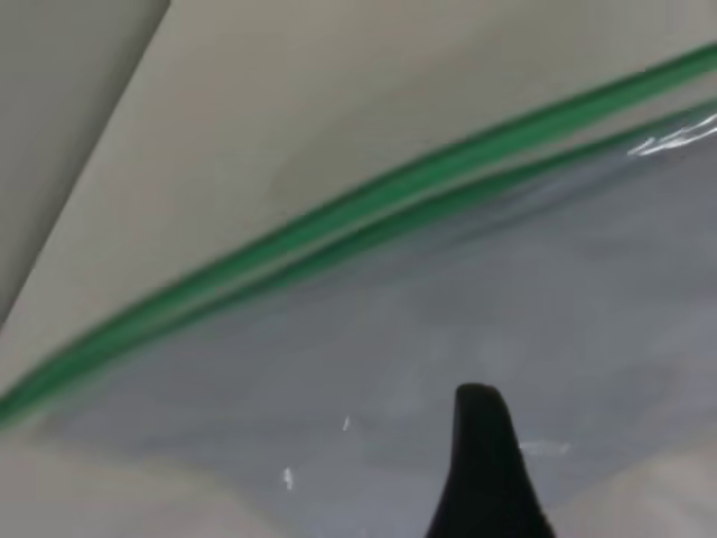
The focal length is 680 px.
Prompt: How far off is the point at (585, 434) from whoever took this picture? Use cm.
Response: 33.1 centimetres

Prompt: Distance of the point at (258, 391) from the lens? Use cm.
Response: 37.1 centimetres

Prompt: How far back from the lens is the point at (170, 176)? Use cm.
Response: 38.5 centimetres

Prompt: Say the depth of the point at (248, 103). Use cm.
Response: 36.7 centimetres

